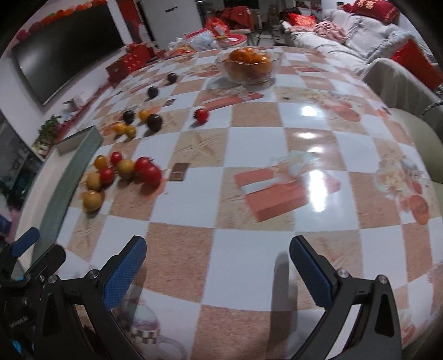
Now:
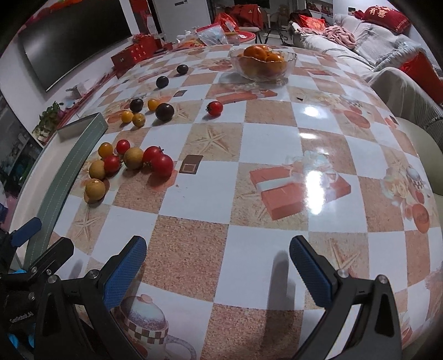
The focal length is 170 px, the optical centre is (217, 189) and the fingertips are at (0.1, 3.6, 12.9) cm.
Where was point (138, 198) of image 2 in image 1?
[131, 206]
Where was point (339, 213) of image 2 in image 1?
[327, 211]
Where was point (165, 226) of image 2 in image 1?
[156, 232]
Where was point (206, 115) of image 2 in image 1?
[193, 122]
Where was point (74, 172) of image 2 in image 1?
[73, 184]
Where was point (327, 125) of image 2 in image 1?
[314, 122]
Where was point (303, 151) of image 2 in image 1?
[288, 151]
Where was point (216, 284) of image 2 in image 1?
[203, 286]
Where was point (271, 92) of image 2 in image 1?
[257, 94]
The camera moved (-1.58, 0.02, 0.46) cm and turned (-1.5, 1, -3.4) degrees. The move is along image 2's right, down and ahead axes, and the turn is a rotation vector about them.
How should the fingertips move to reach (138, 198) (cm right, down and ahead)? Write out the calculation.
Same point in image 1: (131, 206)
Lens distortion: too large to triangulate
Depth by eye ≈ 16.2 cm
Right of the camera ≈ -8.1 cm
Down from the camera ≈ 0.9 cm
Offset = (right, down, depth) - fingertips = (-8.1, 0.9, 16.2) - (0.1, 3.6, 12.9) = (-8.2, -2.7, 3.3) cm
Would the fingertips close on that exact spot? no
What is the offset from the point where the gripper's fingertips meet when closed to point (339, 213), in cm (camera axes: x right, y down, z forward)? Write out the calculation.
Same point in image 1: (327, 211)
Lens distortion: too large to triangulate
Depth by eye ≈ 12.1 cm
Right of the camera ≈ 10.7 cm
Down from the camera ≈ 2.2 cm
Offset = (right, down, depth) - fingertips = (10.7, 2.2, 12.1) - (0.1, 3.6, 12.9) = (10.6, -1.4, -0.8) cm
Would the fingertips close on that exact spot? no
